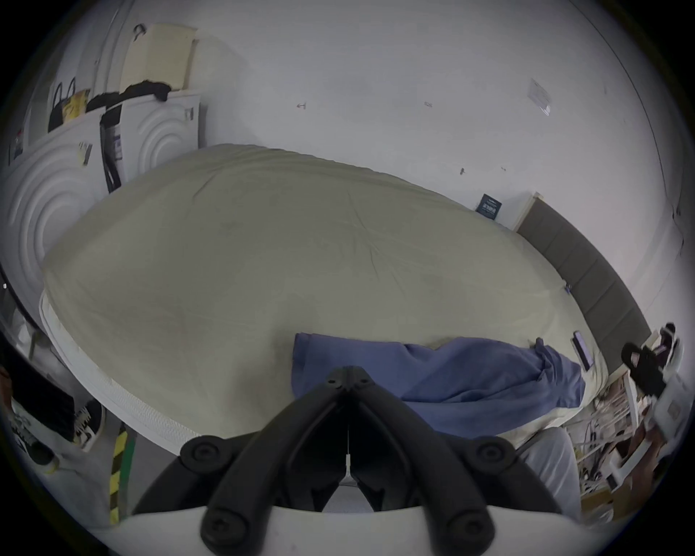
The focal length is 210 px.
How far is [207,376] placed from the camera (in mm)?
174

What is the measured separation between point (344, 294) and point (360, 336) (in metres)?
0.07

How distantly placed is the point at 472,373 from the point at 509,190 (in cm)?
142.6

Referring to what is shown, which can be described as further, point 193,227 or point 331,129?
point 331,129

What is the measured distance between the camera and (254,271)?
0.30 metres

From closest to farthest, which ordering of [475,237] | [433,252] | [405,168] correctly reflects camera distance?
1. [433,252]
2. [475,237]
3. [405,168]

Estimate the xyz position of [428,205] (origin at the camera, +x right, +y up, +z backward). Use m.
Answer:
(0.323, 0.295, -0.756)

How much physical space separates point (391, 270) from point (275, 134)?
1089 mm

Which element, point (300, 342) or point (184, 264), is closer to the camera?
point (300, 342)

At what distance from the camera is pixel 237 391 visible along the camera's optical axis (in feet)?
0.57

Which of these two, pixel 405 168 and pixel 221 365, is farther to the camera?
pixel 405 168

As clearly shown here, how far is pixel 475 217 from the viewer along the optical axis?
899mm

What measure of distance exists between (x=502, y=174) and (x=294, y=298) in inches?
56.65

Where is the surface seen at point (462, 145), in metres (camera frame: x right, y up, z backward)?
(0.654, 0.765, -0.897)

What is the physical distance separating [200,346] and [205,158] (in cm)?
83.2

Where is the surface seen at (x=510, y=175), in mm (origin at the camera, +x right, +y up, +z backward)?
(1058, 674, -948)

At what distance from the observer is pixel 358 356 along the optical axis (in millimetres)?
212

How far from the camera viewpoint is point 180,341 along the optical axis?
188 millimetres

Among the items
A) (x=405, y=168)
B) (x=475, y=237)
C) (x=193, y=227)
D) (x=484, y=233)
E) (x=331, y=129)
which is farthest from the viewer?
(x=405, y=168)

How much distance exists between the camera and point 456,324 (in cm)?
32.7

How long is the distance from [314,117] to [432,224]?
2.834ft

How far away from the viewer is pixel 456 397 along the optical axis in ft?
0.63

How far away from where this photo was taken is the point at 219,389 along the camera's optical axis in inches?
6.66
